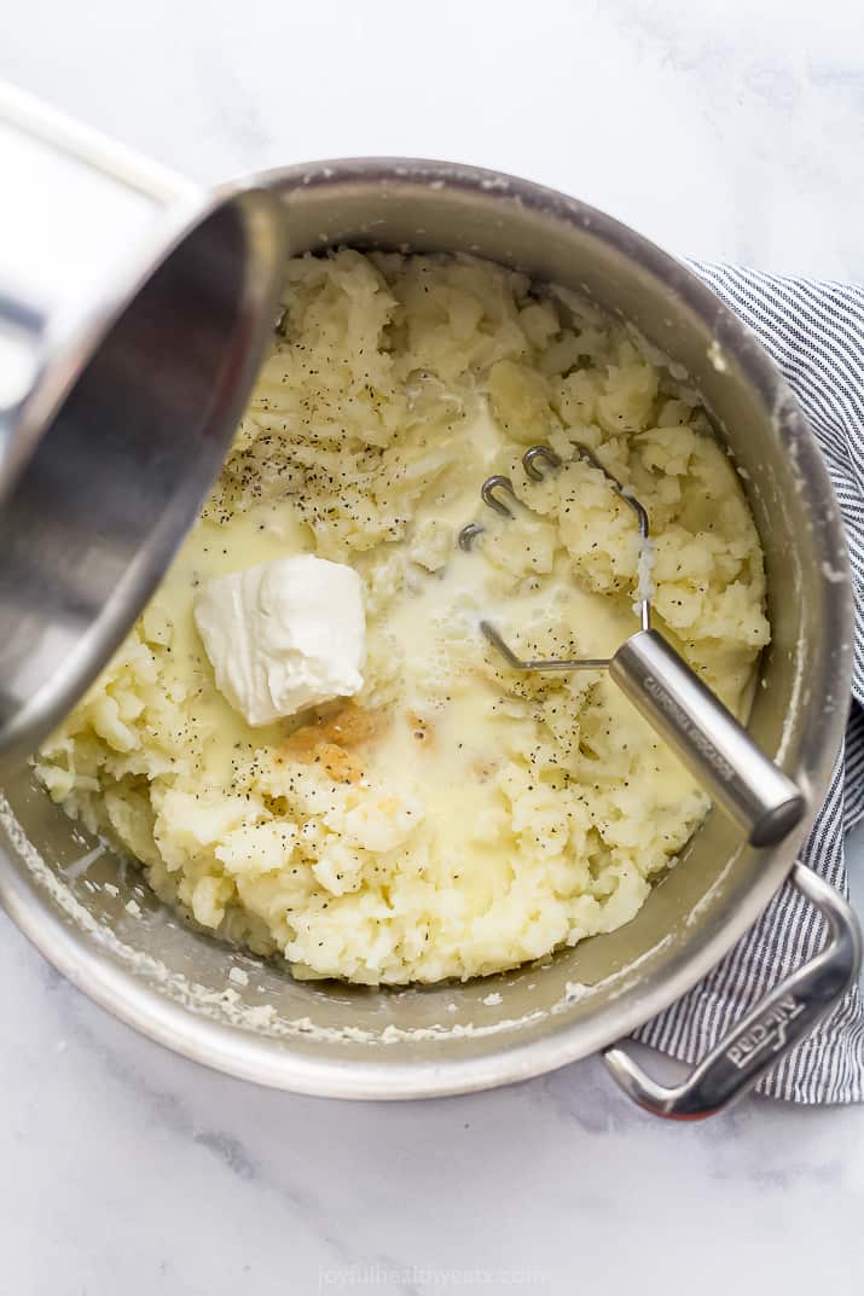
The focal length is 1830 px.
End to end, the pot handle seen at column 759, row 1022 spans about 7.7 centimetres.
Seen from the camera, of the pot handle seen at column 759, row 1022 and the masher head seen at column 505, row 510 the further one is the masher head.
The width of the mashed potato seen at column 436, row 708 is 23.4 centimetres.
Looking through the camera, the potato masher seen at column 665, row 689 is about 53.0 centimetres away.
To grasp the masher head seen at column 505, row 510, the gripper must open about 7.2 centimetres.
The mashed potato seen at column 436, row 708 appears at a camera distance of 59.9 centimetres.
